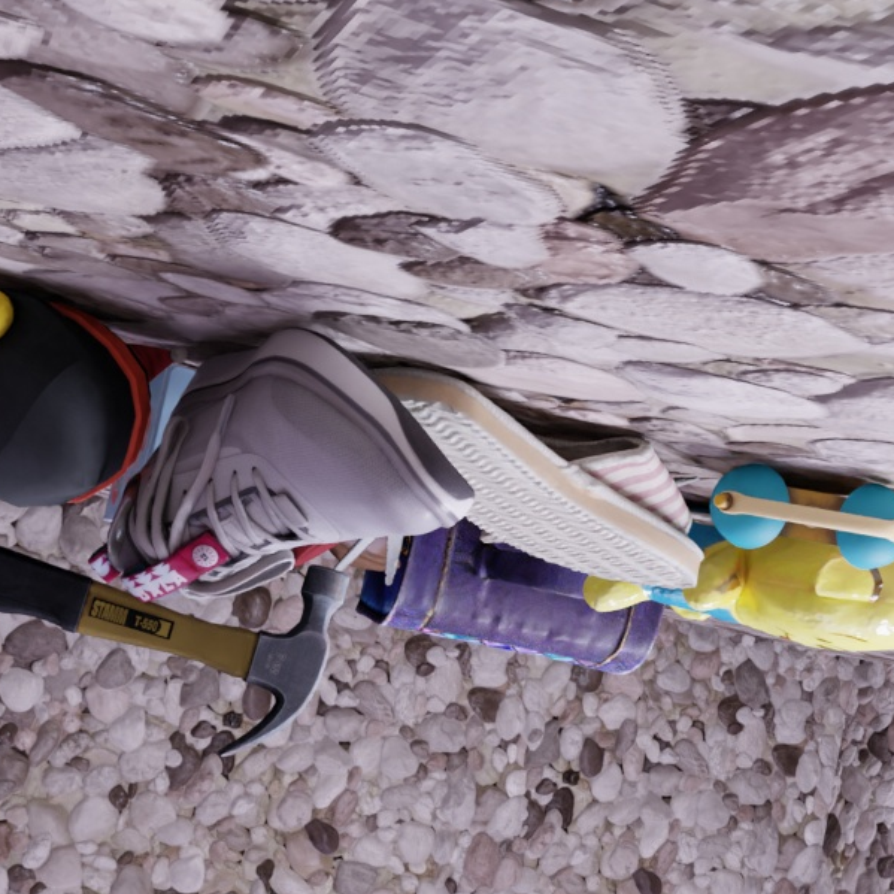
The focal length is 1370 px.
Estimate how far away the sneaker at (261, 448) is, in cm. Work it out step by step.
Edge pixels: (93, 570), (447, 458)
True span across the line of sight ≈ 16.9 cm
Apparent span = √((447 - 93)² + (570 - 458)²) = 371 px
Depth = focal length · true span / apparent span = 1370 · 16.9 / 371 = 62.4 cm
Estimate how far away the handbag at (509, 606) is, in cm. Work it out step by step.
Edge pixels: (365, 573), (657, 634)
True span across the line of sight ≈ 23.2 cm
Apparent span = √((657 - 365)² + (634 - 573)²) = 298 px
Depth = focal length · true span / apparent span = 1370 · 23.2 / 298 = 106.7 cm
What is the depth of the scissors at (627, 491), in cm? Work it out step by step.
Edge pixels: (483, 532), (714, 530)
True span across the line of sight ≈ 14.8 cm
Apparent span = √((714 - 483)² + (532 - 530)²) = 231 px
Depth = focal length · true span / apparent span = 1370 · 14.8 / 231 = 87.8 cm
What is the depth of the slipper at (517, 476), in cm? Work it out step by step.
Edge pixels: (373, 372), (695, 583)
True span across the line of sight ≈ 20.2 cm
Apparent span = √((695 - 373)² + (583 - 372)²) = 385 px
Depth = focal length · true span / apparent span = 1370 · 20.2 / 385 = 71.9 cm
